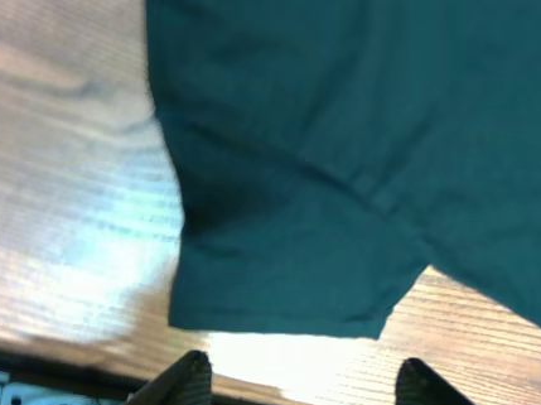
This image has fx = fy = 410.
Only counting the approach direction, the black fabric near (x=465, y=136) is forward of the fingertip plane by 17.9 cm.
To point right at the black fabric near (x=465, y=136), I need to shift 9.8 cm to the right and 1.3 cm up.
